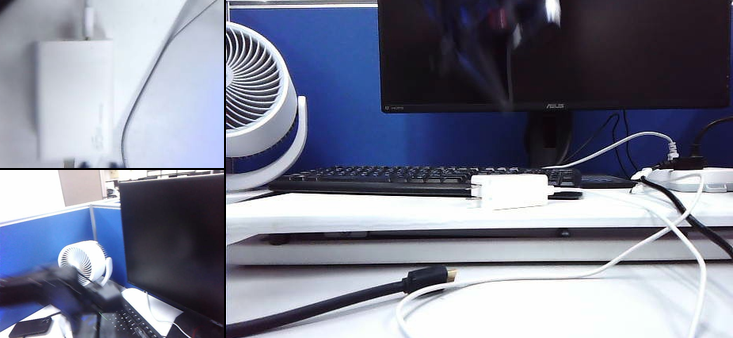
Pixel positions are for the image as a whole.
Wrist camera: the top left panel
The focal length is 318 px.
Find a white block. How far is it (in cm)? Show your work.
Position in the image: (76, 98)
Edges: (74, 40), (74, 160)
Size in pixels = 160 − 40 = 120 px
Real size ≈ 6.8 cm
Distance = focal length × real size ÷ size in pixels = 318 × 6.8 ÷ 120 = 18.0 cm
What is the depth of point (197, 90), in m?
0.28
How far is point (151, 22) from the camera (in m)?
0.21
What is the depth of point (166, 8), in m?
0.21
